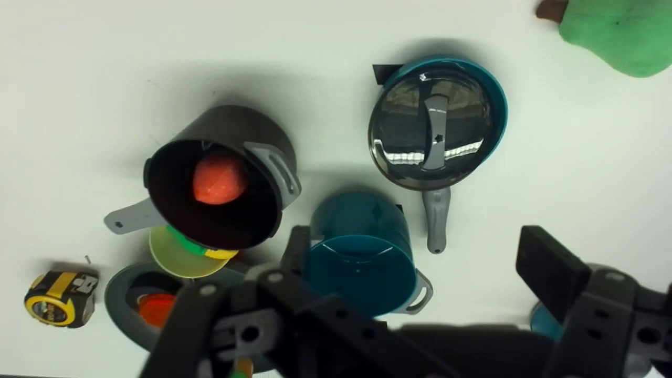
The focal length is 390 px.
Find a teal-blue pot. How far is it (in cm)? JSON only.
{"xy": [362, 220], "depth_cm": 36.8}
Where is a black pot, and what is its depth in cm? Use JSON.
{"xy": [236, 123], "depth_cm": 31.7}
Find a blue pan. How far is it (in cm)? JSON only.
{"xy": [500, 107], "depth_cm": 31.9}
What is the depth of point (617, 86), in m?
0.328
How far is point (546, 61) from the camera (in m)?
0.319
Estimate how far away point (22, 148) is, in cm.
40.1
